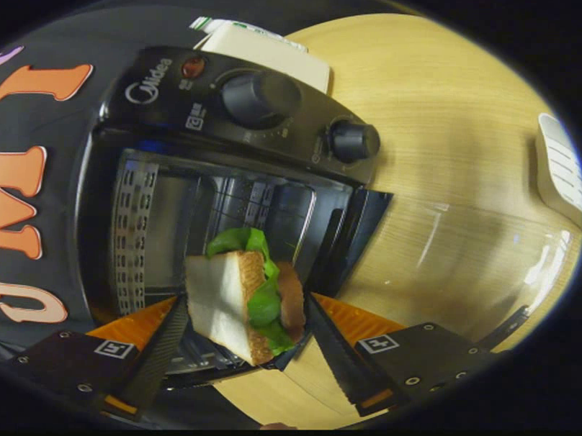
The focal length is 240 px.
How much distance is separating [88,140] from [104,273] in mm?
74

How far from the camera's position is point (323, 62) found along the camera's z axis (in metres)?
0.213

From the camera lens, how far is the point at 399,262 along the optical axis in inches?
6.57

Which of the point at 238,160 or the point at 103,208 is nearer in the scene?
the point at 103,208

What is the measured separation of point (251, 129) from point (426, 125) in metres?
0.147

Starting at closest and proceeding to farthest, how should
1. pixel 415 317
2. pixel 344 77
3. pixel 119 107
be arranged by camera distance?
1. pixel 119 107
2. pixel 415 317
3. pixel 344 77

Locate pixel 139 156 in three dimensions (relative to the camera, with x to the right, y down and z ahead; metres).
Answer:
(-0.067, -0.033, 0.087)

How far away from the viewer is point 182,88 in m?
0.075

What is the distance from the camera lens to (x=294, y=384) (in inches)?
8.62

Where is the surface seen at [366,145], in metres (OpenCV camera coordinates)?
(0.048, -0.049, 0.132)

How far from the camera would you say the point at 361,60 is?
196mm

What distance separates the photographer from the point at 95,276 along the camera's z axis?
0.083m

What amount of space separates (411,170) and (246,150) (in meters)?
0.131

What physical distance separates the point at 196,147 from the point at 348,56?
9.65 inches

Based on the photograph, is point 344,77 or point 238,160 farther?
point 344,77

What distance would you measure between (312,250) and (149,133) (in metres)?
0.159

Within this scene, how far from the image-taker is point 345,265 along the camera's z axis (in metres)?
0.193

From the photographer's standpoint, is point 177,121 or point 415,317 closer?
point 177,121

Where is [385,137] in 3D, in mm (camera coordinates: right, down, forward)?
(86, -78, 183)

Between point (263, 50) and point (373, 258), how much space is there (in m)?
0.231

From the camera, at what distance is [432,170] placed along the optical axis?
0.153 m

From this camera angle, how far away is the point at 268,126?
0.108 m

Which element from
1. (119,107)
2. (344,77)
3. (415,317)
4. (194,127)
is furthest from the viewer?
(344,77)
